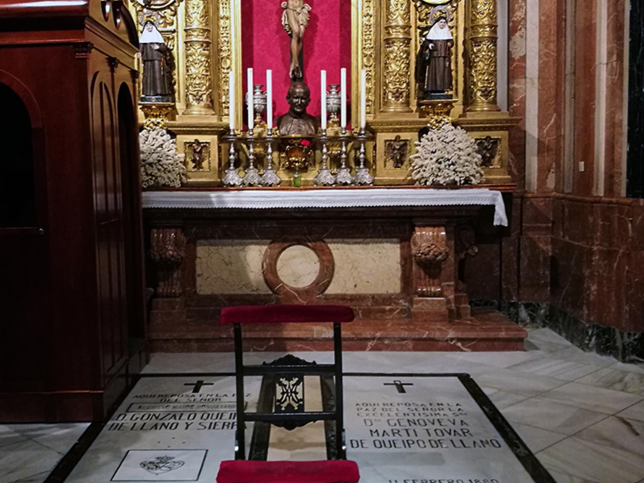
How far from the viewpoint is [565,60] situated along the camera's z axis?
7.59 meters

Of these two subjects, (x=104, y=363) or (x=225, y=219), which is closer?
(x=104, y=363)

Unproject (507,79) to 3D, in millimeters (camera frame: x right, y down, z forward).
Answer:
(1952, -1707, 7967)

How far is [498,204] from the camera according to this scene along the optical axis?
268 inches

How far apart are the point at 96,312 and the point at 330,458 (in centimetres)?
175

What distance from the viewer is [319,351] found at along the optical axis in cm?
665

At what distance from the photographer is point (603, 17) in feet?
21.7

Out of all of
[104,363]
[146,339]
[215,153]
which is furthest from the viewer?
[215,153]

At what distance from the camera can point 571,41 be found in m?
7.44

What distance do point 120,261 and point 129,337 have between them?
37.8 inches

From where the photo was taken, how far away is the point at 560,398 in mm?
5383

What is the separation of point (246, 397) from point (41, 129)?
2294 mm

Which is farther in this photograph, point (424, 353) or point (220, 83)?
point (220, 83)

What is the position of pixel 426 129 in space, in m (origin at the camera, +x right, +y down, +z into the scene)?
(1.06, -1.15, 7.70)

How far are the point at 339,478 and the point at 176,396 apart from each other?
2.02 metres

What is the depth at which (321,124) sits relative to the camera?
767 cm

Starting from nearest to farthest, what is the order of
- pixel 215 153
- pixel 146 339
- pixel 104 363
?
pixel 104 363 < pixel 146 339 < pixel 215 153

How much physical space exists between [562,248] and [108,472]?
207 inches

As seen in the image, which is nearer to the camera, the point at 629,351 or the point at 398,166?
the point at 629,351

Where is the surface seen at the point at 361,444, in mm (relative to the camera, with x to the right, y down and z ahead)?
(227, 1191, 4406)

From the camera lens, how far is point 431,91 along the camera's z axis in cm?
749

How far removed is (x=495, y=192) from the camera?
6.81m

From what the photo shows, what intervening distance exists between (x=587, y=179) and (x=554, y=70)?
143 centimetres
